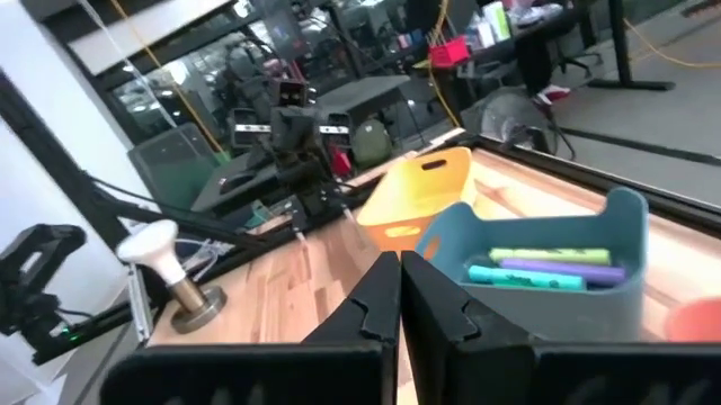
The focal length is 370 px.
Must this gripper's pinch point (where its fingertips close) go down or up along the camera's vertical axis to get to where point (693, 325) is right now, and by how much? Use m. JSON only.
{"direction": "down", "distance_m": 0.056}

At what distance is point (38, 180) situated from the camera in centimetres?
226.4

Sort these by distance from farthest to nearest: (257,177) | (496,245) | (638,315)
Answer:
(257,177) → (496,245) → (638,315)

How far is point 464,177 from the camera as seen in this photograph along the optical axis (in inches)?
23.85

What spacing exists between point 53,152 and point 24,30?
3089mm

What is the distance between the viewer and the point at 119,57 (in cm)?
320.0

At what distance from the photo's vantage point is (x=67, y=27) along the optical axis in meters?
3.018

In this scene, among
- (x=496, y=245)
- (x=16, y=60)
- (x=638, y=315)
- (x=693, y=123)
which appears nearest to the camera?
(x=638, y=315)

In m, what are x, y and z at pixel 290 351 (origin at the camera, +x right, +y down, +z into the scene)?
(-0.008, 0.014, 0.035)

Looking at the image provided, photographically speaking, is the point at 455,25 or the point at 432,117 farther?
the point at 432,117

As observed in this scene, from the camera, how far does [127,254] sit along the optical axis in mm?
551

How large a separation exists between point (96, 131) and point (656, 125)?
401.6cm

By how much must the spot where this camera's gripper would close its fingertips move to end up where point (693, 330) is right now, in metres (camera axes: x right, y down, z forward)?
(0.186, 0.058, 0.109)

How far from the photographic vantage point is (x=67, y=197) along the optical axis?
2.098 feet

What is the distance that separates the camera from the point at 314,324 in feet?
1.595

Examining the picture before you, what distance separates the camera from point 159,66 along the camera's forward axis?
332.5 cm

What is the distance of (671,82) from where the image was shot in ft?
8.391

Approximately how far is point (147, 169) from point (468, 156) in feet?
8.802

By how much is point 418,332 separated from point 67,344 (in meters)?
0.939

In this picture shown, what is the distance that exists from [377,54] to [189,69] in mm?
1806

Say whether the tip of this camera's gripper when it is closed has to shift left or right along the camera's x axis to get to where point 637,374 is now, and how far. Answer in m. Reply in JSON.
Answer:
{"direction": "right", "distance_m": 0.016}

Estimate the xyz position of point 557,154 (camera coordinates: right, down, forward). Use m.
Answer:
(1.150, -0.294, 2.203)

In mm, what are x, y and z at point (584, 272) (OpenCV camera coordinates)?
(210, 68, 351)

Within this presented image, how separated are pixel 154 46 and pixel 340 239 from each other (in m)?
3.550

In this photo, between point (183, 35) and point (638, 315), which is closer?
point (638, 315)

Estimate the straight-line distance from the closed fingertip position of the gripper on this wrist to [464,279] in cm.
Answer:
34.5

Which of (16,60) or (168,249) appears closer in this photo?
(168,249)
